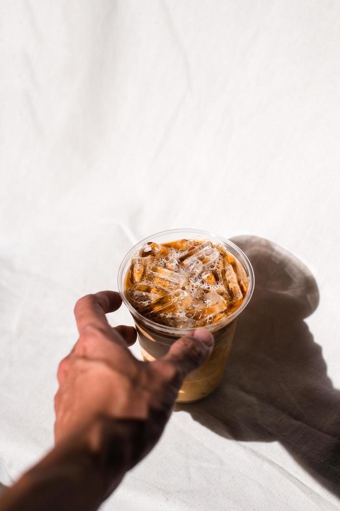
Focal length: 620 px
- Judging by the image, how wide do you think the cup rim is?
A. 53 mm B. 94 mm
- B.
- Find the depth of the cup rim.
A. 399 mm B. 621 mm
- A.
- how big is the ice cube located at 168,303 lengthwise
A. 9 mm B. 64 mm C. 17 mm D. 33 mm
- D.
